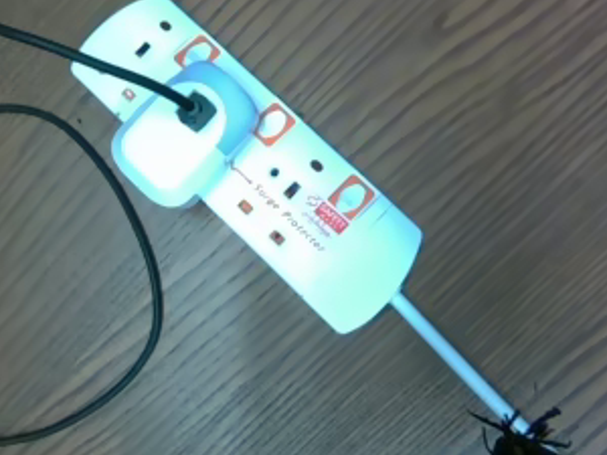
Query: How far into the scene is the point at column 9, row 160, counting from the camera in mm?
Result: 361
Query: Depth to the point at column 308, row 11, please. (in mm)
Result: 365
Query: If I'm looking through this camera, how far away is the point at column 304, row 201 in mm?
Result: 335
